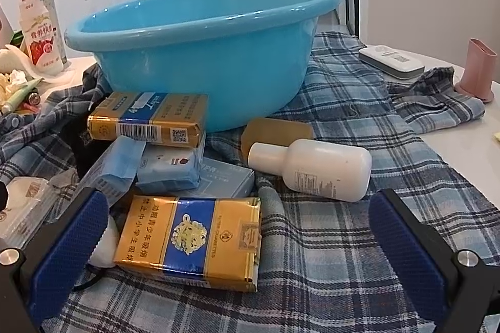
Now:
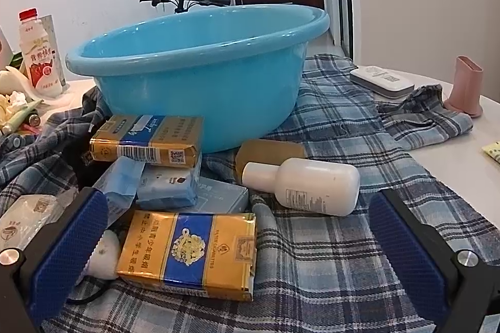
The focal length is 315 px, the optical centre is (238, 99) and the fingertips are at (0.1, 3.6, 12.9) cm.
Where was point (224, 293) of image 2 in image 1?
[226, 284]
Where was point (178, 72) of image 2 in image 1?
[182, 46]
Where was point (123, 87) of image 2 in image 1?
[124, 62]
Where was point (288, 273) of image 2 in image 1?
[296, 262]
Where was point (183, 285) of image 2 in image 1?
[184, 275]
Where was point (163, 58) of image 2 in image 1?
[166, 31]
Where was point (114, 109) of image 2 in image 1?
[115, 86]
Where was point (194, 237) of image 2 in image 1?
[195, 224]
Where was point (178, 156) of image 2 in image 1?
[181, 135]
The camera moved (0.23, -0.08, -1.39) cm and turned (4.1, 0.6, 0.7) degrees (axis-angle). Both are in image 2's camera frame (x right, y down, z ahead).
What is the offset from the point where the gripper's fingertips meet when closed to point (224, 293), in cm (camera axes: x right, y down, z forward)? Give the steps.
Match in image 1: (226, 284)
Lens distortion: too large to triangulate
Depth ≈ 15.6 cm
Right of the camera ≈ -0.8 cm
Down from the camera ≈ 11.2 cm
Offset = (right, down, depth) - fingertips = (-0.8, 11.2, 15.6) - (0.1, 3.6, 12.9) = (-0.9, 7.6, 2.7) cm
Would closing now pinch that exact spot? no
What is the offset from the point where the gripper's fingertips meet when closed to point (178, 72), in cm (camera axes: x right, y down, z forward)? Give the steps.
Match in image 1: (182, 46)
Lens distortion: small
Corrected for the turn = (182, 46) rotated by (-4.1, -0.6, -0.7) degrees = (179, 70)
Parallax in y = 70 - 72 = -2 px, too small to triangulate
Depth ≈ 24.2 cm
Right of the camera = (x - centre x) × depth / focal length = (178 - 238) × 24.2 / 315 = -4.6 cm
Down from the camera = (y - centre y) × depth / focal length = (72 - 99) × 24.2 / 315 = -2.1 cm
Offset = (right, down, depth) - fingertips = (-4.6, -2.1, 24.2) - (0.1, 3.6, 12.9) = (-4.7, -5.7, 11.3) cm
Would closing now pinch that exact spot? no
